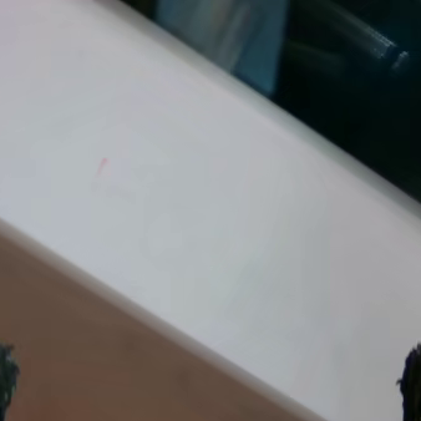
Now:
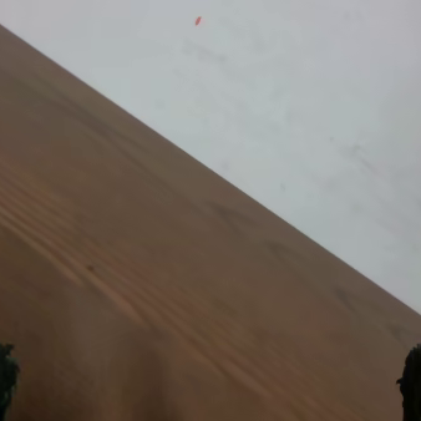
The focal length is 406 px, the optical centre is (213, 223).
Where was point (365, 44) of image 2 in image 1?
[247, 187]
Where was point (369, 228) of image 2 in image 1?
[269, 345]
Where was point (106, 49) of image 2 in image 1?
[14, 189]
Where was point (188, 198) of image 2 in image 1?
[91, 332]
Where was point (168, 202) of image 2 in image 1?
[70, 339]
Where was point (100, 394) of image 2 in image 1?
out of view
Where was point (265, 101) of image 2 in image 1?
[165, 234]
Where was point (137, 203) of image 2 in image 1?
[36, 344]
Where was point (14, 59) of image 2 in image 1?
out of view
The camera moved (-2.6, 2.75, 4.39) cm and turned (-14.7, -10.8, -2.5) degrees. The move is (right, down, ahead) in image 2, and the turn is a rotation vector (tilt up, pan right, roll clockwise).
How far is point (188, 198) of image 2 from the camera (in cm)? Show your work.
Same point in image 1: (91, 332)
Lens distortion: small
With the camera's turn undone = (91, 332) rotated by (14.7, 10.8, 2.5) degrees = (172, 220)
Parallax in y = 220 - 198 = 22 px
Pixels from centre = 220 - 223 = -3 px
Depth = (focal length * move down - pixels from centre * move ahead) / parallax = (406 * 2.75 - (-3) * 4.39) / 22 = (1116.5 - (-13.17)) / 22 = 1129.67 / 22 = 51.3 cm
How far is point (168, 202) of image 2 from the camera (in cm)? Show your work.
Same point in image 1: (70, 339)
Lens distortion: small
With the camera's turn undone = (70, 339) rotated by (14.7, 10.8, 2.5) degrees = (153, 225)
Parallax in y = 225 - 202 = 23 px
Pixels from centre = 225 - 223 = 2 px
Depth = (focal length * move down - pixels from centre * move ahead) / parallax = (406 * 2.75 - 2 * 4.39) / 23 = (1116.5 - 8.78) / 23 = 1107.72 / 23 = 48.2 cm
